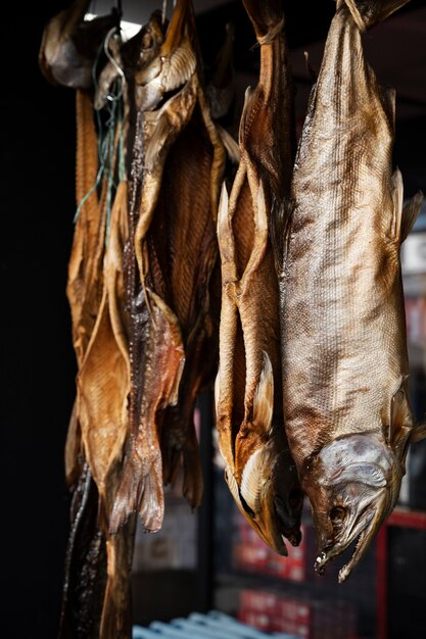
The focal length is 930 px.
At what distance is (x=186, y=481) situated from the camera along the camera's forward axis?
7.38ft

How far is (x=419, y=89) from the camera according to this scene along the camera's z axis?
3.38 m

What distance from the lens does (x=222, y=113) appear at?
7.35 ft

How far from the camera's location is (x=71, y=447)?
2545mm

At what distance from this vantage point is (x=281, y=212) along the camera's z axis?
1.77m

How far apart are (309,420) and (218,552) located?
3299mm

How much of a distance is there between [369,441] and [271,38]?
84 cm

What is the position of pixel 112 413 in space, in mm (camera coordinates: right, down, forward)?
(-256, 242, 2373)

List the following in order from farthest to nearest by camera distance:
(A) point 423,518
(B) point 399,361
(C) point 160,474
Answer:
(A) point 423,518, (C) point 160,474, (B) point 399,361

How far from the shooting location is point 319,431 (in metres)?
1.66

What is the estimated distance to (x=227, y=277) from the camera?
6.04 ft

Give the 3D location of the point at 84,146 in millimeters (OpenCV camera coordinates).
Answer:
(-358, -482, 2582)

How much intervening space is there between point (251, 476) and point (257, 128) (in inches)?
27.5

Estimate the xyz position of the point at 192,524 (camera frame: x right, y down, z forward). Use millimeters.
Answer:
(-101, 1009, 4566)

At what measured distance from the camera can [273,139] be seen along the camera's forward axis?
6.15 feet

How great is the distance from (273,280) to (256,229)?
0.34ft

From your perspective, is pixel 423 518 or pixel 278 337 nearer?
pixel 278 337

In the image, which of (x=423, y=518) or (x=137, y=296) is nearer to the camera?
(x=137, y=296)

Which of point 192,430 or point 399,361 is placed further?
point 192,430

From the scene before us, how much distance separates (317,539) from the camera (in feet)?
5.43

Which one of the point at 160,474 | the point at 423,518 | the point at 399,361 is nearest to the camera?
the point at 399,361

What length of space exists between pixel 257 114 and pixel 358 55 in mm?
255

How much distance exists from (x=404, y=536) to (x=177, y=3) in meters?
2.77
